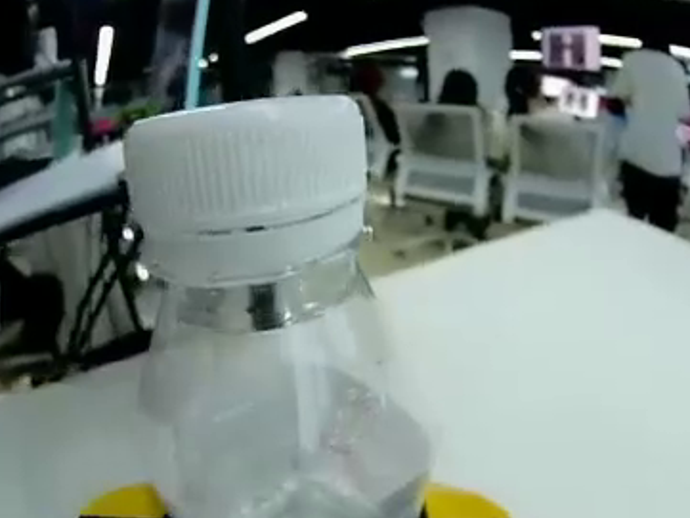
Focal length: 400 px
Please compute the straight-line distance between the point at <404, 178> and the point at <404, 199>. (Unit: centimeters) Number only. 11.9
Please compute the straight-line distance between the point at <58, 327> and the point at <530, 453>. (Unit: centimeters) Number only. 161.0
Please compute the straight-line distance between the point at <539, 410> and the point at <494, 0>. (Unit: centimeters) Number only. 518.9
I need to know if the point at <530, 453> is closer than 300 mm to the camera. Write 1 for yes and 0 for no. 1
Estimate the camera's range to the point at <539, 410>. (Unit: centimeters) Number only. 22.9
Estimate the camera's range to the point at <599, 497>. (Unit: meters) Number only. 0.160
